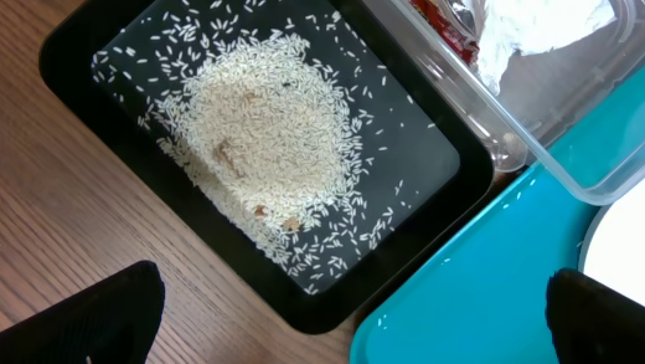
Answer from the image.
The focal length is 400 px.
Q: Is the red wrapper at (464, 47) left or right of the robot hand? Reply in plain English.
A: The red wrapper at (464, 47) is positioned to the gripper's right.
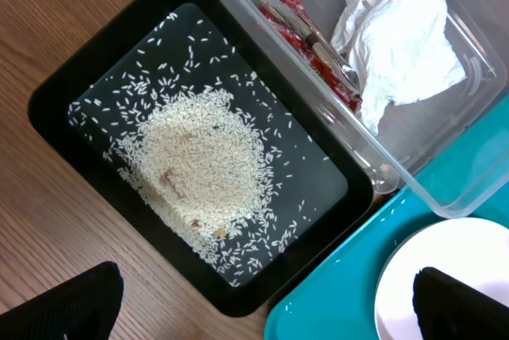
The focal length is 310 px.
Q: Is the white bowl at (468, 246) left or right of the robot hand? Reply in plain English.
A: The white bowl at (468, 246) is positioned to the gripper's right.
